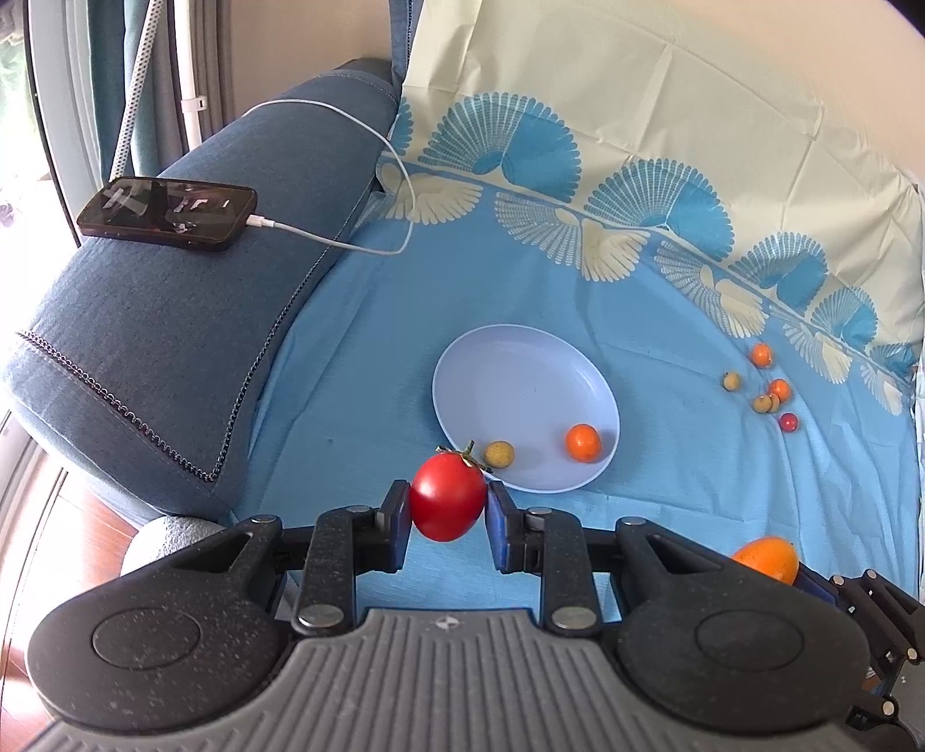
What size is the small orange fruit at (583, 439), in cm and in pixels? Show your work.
Actual size ≈ 3.6 cm
Edges: (583, 423), (583, 461)
Apparent size = 461 − 423 = 38 px
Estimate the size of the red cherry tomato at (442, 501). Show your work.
Actual size ≈ 2.7 cm
Edges: (421, 532), (468, 465)
Apparent size = √((468 − 421)² + (532 − 465)²) = 82 px
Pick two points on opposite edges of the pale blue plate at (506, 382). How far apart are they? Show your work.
Actual size ≈ 19.3 cm
Edges: (447, 347), (606, 465)
Apparent size = √((606 − 447)² + (465 − 347)²) = 198 px
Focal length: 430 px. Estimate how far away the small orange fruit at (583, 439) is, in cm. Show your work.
Distance from the camera = focal length × actual size ÷ apparent size = 430 × 3.6 ÷ 38 = 40.7 cm
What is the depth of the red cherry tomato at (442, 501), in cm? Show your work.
Distance from the camera = focal length × actual size ÷ apparent size = 430 × 2.7 ÷ 82 = 14.2 cm
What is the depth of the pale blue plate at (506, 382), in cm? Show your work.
Distance from the camera = focal length × actual size ÷ apparent size = 430 × 19.3 ÷ 198 = 41.9 cm
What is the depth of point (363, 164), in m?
0.502
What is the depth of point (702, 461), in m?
0.433
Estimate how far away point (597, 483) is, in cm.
39.4
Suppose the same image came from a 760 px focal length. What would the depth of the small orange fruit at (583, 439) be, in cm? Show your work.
Distance from the camera = focal length × actual size ÷ apparent size = 760 × 3.6 ÷ 38 = 72.0 cm
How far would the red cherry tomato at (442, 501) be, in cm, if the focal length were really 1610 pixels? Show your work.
Distance from the camera = focal length × actual size ÷ apparent size = 1610 × 2.7 ÷ 82 = 53.0 cm
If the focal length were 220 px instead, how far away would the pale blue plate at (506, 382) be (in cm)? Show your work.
Distance from the camera = focal length × actual size ÷ apparent size = 220 × 19.3 ÷ 198 = 21.4 cm
